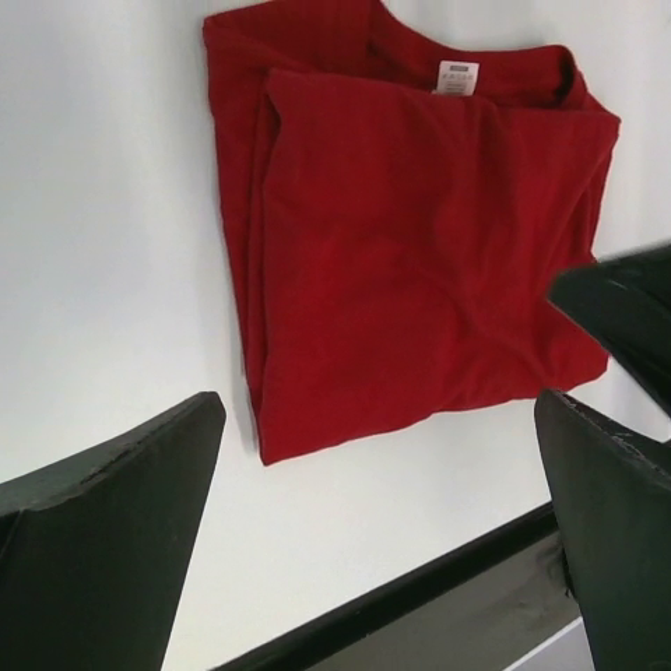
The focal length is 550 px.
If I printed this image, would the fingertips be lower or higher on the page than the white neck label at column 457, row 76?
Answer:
lower
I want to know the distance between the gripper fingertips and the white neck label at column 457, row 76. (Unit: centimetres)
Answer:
24.5 cm
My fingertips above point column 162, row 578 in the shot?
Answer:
yes
